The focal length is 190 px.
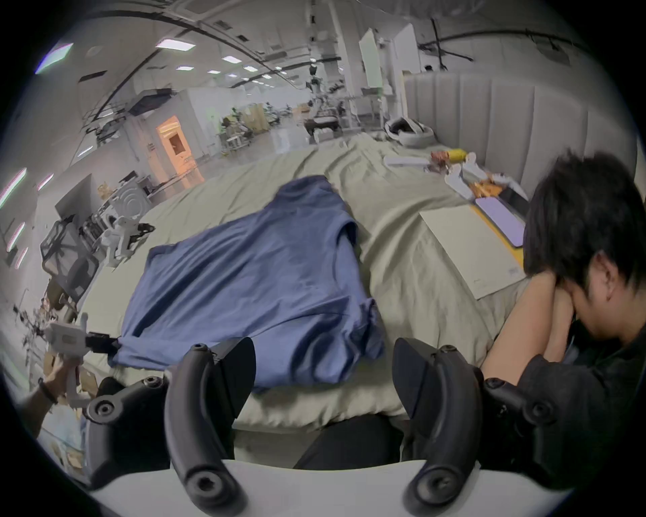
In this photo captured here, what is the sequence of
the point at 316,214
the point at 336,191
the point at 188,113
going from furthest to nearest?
1. the point at 188,113
2. the point at 336,191
3. the point at 316,214

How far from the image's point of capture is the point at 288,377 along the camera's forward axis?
16.4cm

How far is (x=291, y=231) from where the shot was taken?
387mm

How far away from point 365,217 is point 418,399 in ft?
1.129

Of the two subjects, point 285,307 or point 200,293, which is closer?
point 285,307

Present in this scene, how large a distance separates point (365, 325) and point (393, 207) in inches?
11.58

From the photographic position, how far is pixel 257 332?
0.803 ft

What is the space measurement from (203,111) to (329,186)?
7.738 metres

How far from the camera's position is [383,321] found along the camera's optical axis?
226 millimetres

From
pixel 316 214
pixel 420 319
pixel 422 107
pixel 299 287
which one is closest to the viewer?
pixel 420 319

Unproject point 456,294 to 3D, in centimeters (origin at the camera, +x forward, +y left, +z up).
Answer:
(22.5, -18.8, -4.9)

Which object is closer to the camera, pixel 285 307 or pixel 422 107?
pixel 285 307

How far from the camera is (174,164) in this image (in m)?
5.119

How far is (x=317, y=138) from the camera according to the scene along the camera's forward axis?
296.5cm

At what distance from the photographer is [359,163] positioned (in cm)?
58.6

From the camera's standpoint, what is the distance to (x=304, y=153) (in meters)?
0.812

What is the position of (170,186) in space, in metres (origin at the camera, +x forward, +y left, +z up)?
(4.437, 4.728, 2.254)

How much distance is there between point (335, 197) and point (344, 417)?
41.0 cm

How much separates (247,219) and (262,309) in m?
0.279

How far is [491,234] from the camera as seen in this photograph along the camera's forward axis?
276 mm

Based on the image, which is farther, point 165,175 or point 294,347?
point 165,175

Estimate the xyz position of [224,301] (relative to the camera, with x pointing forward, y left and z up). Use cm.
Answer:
(29.8, 16.9, -7.2)

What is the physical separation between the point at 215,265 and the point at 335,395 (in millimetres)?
330
